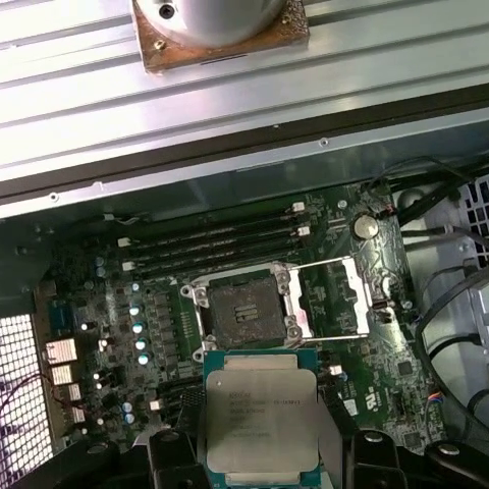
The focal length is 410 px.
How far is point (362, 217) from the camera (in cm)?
34.2
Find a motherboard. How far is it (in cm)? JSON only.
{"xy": [303, 270], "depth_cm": 34.4}
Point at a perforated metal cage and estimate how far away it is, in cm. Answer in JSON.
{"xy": [3, 420], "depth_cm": 25.3}
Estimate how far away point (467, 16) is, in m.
0.371
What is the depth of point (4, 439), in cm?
25.1
